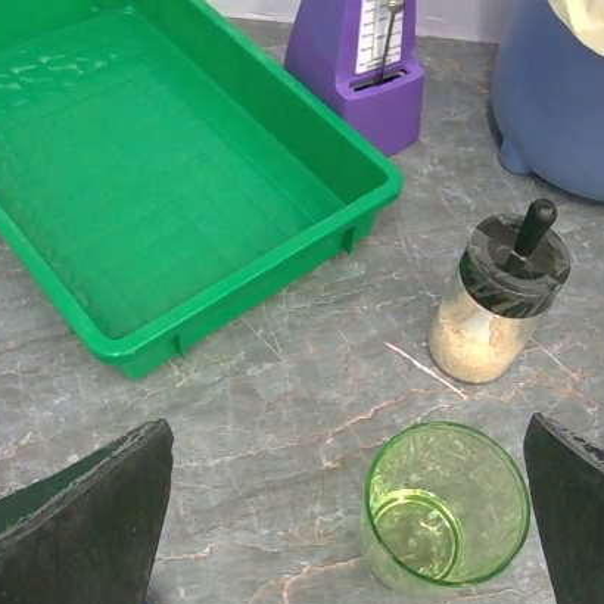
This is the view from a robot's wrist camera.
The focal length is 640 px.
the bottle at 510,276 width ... 5.8 centimeters.
